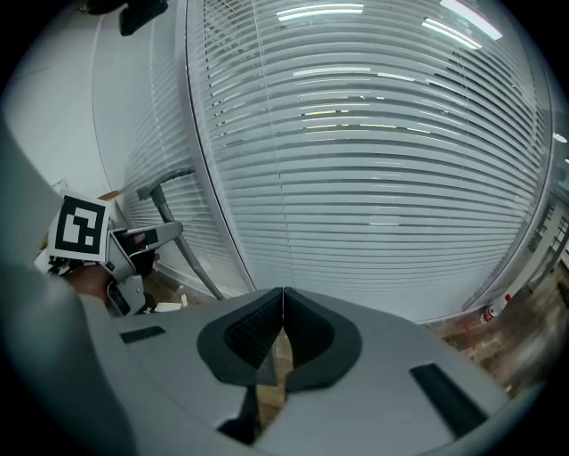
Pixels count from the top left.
> Find the distance between pixel (224, 123) and the camera. (Unit: centimetres) No need to be exact.
23 cm.
> Does pixel (303, 245) lie farther from the camera than pixel (229, 307)?
Yes.
> How far does pixel (323, 227) lie from the point of view of this shot? (Unit: centimetres) No need to be exact.
30 cm.
> Depth estimate for pixel (408, 223), please. (Unit: centimetres) No need to be exact.
24 cm.
> Depth of pixel (356, 228) from the viewer? (Unit: centimetres) No need to be exact.
28 cm.
> Depth reading at pixel (285, 220)? (Unit: centimetres) No need to be exact.
31 cm.
> So how far is pixel (229, 307) from pixel (323, 227)? (Unit: centimetres) No need to be exact.
26 cm.
